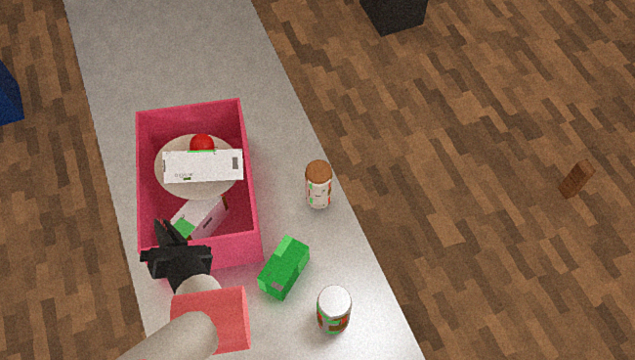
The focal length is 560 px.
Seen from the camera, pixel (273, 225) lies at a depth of 1.42 m.
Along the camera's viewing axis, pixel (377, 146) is 2.30 m out.
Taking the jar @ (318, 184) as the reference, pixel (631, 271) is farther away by 0.69 m.
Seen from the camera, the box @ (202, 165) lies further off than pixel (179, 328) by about 0.57 m.
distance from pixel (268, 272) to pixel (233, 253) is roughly 0.09 m
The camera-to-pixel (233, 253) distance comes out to 1.31 m.
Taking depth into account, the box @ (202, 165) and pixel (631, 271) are 1.64 m apart.
